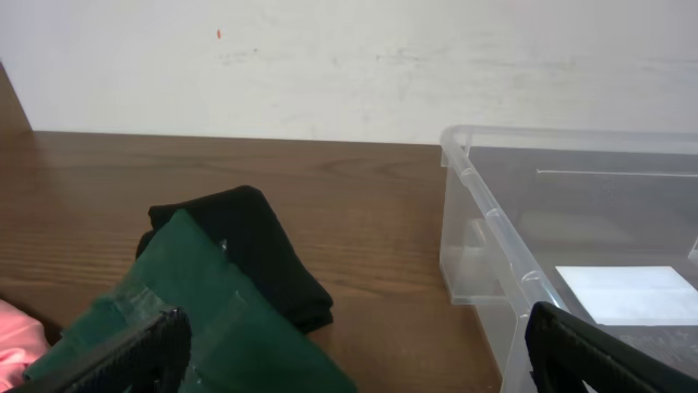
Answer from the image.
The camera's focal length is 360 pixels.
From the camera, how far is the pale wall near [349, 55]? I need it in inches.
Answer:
It's about 20.8 in away.
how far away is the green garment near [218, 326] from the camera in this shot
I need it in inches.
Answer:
I'd estimate 8.5 in.
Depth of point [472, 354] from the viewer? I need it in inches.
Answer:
It's roughly 10.8 in from the lens.
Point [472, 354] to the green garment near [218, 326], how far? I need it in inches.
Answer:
Roughly 7.4 in.
